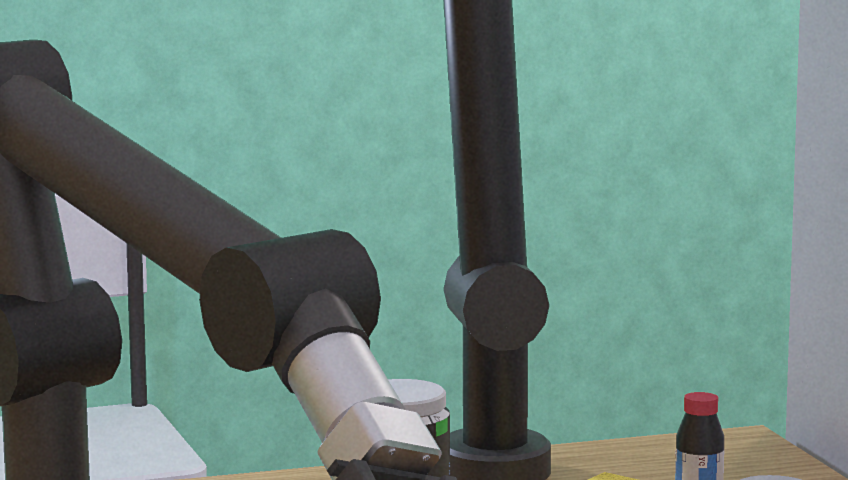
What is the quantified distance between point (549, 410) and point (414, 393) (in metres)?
2.69

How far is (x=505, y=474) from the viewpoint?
1903 mm

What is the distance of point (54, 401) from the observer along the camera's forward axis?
5.649ft

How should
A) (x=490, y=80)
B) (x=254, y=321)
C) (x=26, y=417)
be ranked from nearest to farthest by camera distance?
(x=254, y=321), (x=26, y=417), (x=490, y=80)

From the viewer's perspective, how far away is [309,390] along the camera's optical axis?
146.9cm

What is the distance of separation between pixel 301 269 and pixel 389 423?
0.15 m

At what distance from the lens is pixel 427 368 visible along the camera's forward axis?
4.30 meters

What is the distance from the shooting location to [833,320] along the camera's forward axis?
2.02 meters

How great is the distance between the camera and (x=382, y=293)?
4234 mm

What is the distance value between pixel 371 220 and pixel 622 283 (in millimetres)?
605

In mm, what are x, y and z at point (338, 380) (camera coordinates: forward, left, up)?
(1458, 61, -101)

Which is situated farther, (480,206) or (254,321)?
(480,206)

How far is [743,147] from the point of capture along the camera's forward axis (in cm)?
446.7

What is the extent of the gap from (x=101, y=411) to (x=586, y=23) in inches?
54.52

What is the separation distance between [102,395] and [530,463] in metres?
2.28

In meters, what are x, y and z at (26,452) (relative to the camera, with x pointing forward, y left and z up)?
(1.729, 0.339, -0.181)

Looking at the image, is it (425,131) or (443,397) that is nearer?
(443,397)

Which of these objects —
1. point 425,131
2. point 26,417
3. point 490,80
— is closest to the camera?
point 26,417

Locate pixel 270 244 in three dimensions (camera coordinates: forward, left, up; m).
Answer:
(1.530, 0.116, -0.003)

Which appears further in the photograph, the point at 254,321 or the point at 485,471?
the point at 485,471

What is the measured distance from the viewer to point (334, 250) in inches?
60.77

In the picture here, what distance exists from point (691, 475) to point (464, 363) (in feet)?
0.84

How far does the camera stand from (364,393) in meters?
1.45
